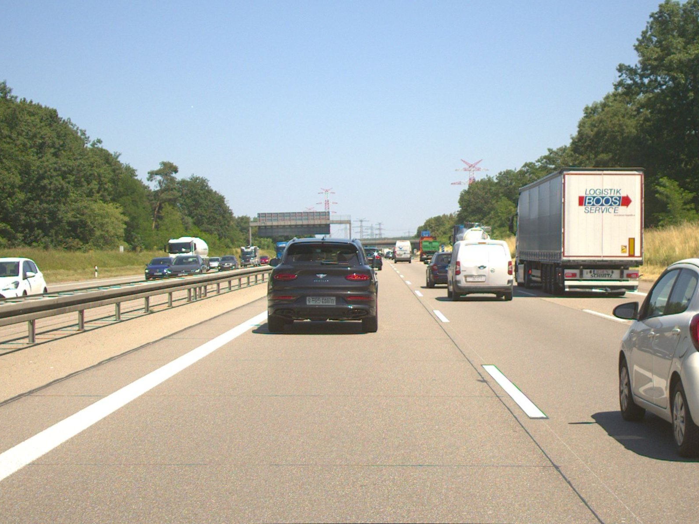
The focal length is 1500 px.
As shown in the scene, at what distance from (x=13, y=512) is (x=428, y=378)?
9.42m

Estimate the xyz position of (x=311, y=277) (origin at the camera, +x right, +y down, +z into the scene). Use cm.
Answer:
(-63, 25, 2453)

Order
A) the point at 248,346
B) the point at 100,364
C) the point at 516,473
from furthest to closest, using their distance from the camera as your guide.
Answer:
the point at 248,346 → the point at 100,364 → the point at 516,473

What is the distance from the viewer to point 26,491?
9423 millimetres

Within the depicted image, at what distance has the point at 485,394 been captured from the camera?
1575 centimetres

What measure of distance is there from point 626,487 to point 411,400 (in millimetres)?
5645

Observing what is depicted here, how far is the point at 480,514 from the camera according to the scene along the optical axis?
28.2 ft

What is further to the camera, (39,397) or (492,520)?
(39,397)

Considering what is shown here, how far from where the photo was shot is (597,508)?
8.85 metres

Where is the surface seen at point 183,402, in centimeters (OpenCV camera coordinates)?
(-164, 138, 1484)

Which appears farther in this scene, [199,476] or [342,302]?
[342,302]

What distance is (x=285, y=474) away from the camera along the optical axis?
10101 millimetres

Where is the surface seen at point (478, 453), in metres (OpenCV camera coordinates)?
(0.96, 1.42, 11.12)

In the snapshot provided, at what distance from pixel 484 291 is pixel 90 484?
109ft

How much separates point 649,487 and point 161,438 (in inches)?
167

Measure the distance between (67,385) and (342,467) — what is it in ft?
23.0

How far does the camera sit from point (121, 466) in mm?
10469

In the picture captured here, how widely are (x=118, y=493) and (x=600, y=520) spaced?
297 cm

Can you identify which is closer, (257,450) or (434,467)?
(434,467)

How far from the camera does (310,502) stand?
9008mm

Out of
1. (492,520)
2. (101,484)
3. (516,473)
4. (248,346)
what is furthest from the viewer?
(248,346)

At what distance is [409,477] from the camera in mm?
10044

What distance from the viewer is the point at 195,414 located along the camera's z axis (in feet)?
45.5
